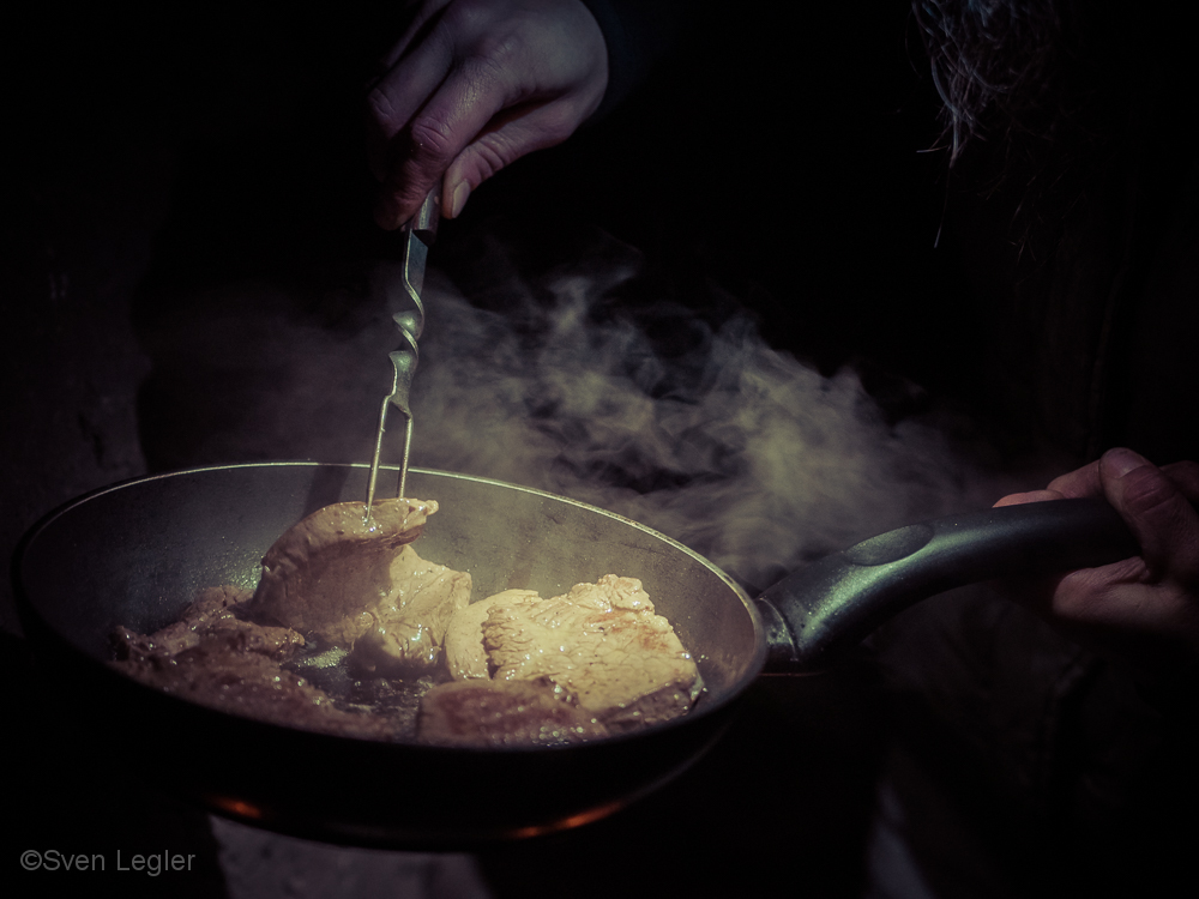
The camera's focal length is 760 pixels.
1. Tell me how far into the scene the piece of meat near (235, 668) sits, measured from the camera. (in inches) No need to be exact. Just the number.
11
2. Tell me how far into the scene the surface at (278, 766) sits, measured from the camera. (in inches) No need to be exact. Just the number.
8
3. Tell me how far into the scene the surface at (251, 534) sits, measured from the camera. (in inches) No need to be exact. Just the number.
15
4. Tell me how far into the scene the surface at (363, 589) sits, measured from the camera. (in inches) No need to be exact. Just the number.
14
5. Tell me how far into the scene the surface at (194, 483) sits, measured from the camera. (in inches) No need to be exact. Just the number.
14
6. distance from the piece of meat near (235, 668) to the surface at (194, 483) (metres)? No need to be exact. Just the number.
0.11
